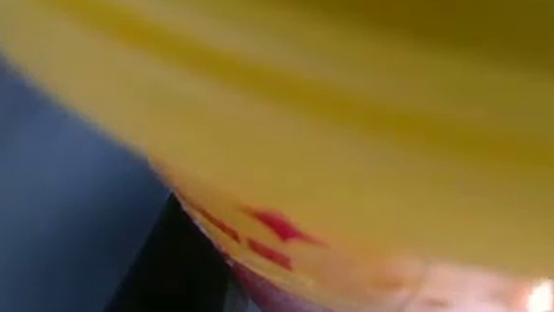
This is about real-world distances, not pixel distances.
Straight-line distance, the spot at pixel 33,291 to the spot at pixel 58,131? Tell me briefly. roughly 77 millimetres
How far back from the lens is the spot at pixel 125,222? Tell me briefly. The camera is 286 millimetres from the spot at pixel 125,222.
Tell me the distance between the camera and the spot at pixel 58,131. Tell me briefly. Looks like 310 millimetres.
